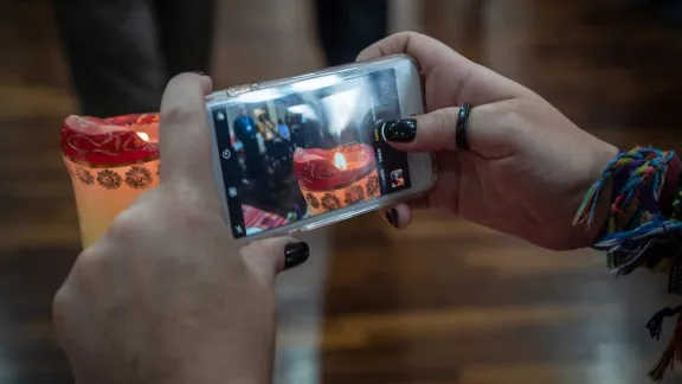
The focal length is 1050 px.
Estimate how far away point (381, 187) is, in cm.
80.5
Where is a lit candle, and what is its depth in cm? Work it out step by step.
Position in the image: (109, 166)
Endpoints: (83, 247), (126, 116)
Size in pixels = √((126 - 83)² + (247 - 116)²) = 138 px
Real size ≈ 10.0 cm
Distance from the camera = focal length × real size / size in pixels = 1050 × 10.0 / 138 = 76.1 cm
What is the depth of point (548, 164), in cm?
76.8
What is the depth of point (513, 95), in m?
0.793
